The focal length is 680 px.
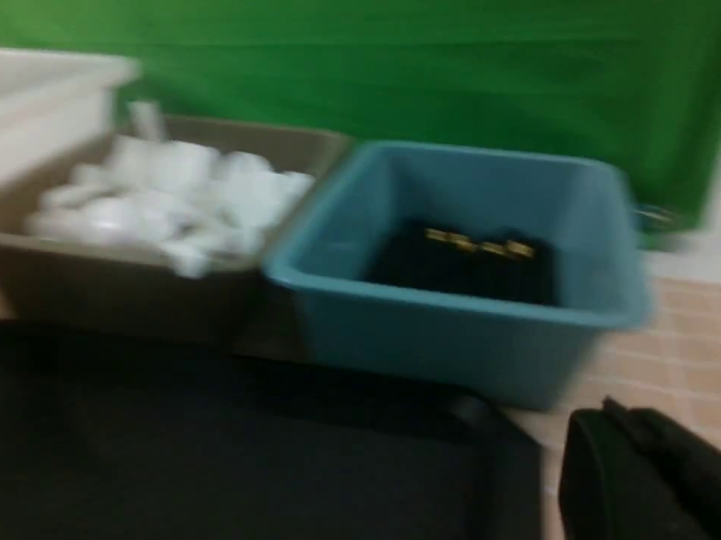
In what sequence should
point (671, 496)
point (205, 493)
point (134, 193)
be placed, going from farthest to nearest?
point (134, 193) → point (205, 493) → point (671, 496)

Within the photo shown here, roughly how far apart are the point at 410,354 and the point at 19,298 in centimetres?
27.8

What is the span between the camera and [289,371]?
45.3cm

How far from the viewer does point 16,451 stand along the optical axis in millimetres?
390

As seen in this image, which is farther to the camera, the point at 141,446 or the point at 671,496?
the point at 141,446

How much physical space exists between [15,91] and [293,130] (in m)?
0.28

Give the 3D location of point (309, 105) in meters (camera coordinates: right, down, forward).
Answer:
(-0.053, -0.170, 0.705)

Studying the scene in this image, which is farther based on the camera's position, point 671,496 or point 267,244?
point 267,244

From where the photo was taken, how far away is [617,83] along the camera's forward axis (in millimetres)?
619

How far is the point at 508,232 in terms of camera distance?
2.124 ft

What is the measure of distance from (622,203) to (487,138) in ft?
0.62

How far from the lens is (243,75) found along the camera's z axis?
0.71 metres

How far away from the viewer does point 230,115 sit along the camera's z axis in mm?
734

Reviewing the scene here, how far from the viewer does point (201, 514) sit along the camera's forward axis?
35.9cm

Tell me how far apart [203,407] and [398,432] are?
0.12 m

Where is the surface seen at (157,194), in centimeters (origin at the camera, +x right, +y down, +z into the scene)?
(-15.3, -5.7, 51.8)

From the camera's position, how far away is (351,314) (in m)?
0.42

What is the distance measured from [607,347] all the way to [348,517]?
0.888ft

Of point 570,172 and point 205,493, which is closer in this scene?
point 205,493

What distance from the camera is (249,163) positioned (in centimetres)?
59.5

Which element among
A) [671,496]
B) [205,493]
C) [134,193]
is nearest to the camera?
[671,496]

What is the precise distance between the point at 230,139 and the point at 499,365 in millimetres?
383

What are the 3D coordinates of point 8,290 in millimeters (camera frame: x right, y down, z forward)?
(-245, 14, 478)
